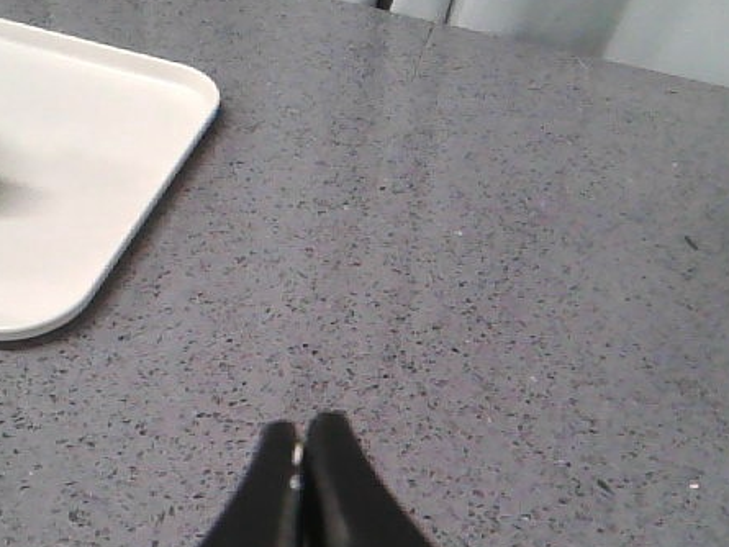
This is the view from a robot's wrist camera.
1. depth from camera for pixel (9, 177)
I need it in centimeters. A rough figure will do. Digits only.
38
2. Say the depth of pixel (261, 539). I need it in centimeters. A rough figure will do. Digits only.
8
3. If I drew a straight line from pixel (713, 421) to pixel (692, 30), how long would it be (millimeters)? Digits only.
340
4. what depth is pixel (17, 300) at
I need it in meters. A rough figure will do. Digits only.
0.33
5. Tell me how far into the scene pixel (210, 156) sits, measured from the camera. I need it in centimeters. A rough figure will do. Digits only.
42
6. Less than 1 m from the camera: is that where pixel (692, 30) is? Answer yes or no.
Yes.
